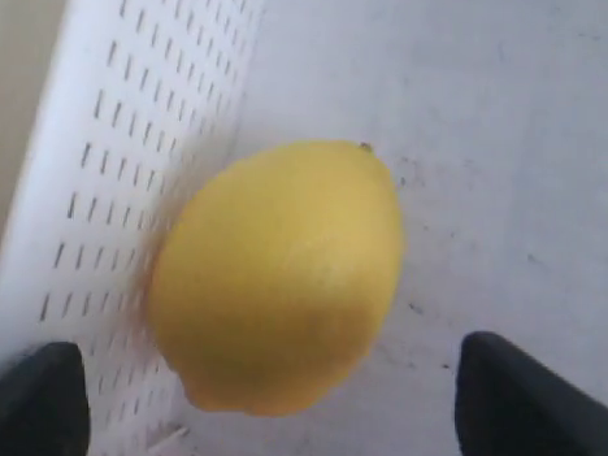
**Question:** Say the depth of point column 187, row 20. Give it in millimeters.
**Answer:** 147 millimeters.

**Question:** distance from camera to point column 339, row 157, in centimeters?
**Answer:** 14.9 centimeters.

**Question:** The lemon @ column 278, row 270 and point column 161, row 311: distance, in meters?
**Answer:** 0.029 meters.

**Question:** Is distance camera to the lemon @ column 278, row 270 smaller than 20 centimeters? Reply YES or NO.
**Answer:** YES.

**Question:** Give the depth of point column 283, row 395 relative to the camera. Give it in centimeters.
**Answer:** 13.8 centimeters.

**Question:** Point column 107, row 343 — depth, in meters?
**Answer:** 0.145 meters.

